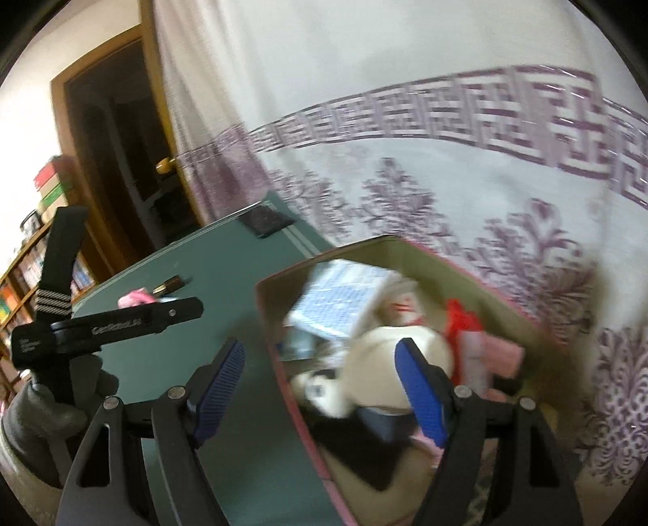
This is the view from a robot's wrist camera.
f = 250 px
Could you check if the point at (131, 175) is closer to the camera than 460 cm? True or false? true
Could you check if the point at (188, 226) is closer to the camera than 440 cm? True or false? true
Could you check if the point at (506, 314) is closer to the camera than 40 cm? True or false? true
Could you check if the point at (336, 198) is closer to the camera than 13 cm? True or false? false
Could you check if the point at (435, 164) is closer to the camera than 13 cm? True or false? false
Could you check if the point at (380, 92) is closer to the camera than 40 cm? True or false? true
